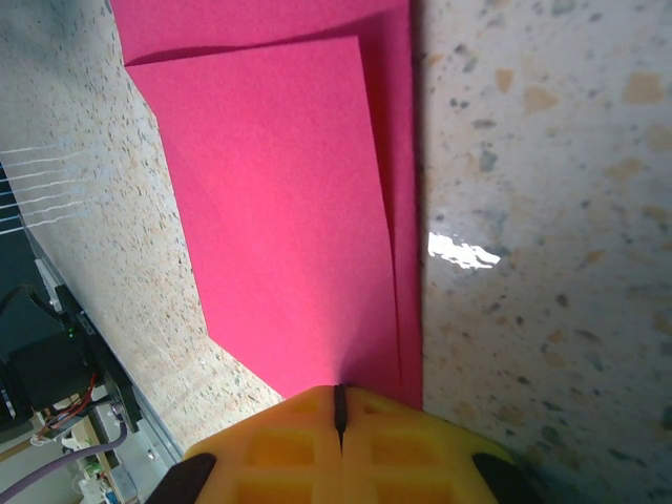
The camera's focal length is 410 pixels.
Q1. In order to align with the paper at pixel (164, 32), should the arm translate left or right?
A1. Left

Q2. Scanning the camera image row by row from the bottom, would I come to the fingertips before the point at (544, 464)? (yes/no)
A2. No

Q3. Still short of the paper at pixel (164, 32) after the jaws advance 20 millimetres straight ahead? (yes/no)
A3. Yes

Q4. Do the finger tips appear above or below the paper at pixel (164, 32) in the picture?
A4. Below

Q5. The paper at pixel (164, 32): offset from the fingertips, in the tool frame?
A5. Left: 41 millimetres, up: 77 millimetres, forward: 37 millimetres

